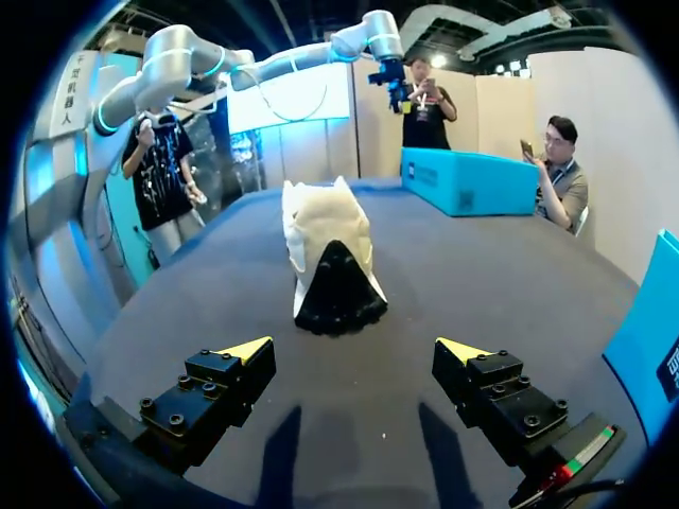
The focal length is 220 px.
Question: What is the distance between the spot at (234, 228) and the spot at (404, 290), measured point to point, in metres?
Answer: about 0.440 metres

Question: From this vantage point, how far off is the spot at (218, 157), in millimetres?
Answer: about 1899 millimetres

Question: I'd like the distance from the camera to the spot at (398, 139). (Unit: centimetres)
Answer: about 185.8 centimetres

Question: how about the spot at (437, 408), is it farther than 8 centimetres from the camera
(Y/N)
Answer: Y

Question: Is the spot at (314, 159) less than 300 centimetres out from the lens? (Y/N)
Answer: Y

